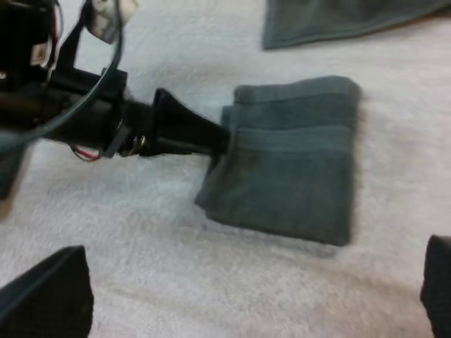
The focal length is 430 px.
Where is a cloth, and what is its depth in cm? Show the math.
Position in the image: (282, 179)
Edges: (227, 153), (352, 161)
Apparent size = √((352 - 227)² + (161 - 153)²) = 125 px
Real size ≈ 12.9 cm
Depth = focal length · real size / apparent size = 430 · 12.9 / 125 = 44.4 cm
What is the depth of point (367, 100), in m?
0.435
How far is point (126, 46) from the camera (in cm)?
56.4
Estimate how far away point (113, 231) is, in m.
0.469
